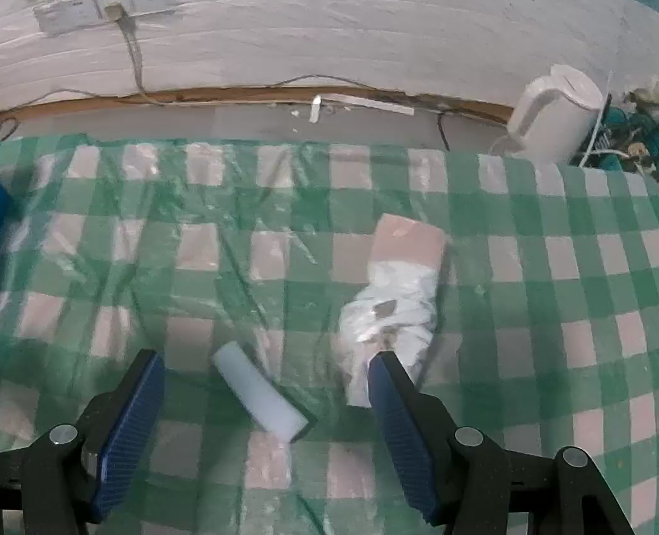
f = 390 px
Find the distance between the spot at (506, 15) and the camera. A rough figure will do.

about 0.60 m

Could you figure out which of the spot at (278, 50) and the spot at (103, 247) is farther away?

the spot at (278, 50)

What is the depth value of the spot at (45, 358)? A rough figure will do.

about 0.21 m

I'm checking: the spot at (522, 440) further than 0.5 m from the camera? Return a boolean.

false

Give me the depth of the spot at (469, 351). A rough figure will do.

about 0.25 m

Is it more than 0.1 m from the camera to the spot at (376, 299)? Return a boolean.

true

